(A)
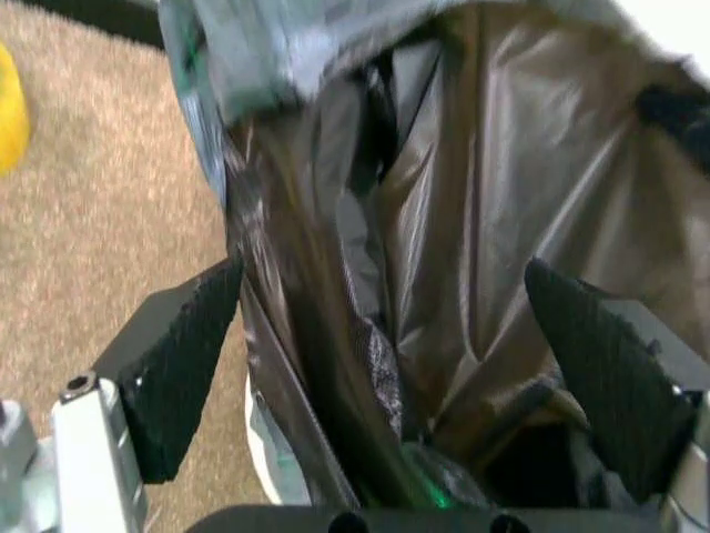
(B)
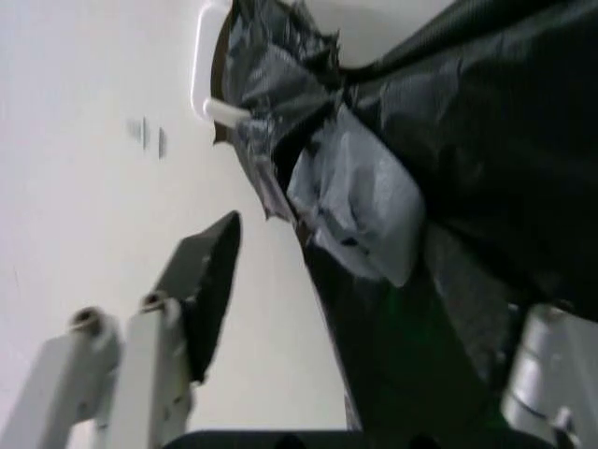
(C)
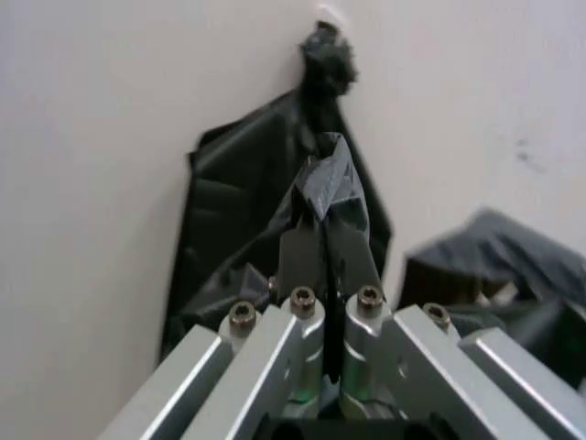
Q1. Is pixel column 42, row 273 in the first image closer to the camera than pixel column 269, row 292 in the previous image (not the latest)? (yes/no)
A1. no

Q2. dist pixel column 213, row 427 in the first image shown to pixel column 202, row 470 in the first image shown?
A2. ~28 millimeters

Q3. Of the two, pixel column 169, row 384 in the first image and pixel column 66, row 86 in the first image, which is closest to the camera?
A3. pixel column 169, row 384 in the first image

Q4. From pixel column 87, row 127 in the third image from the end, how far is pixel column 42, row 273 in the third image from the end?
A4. ~124 millimeters

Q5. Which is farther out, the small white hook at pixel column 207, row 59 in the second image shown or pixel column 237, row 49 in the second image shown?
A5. the small white hook at pixel column 207, row 59 in the second image shown

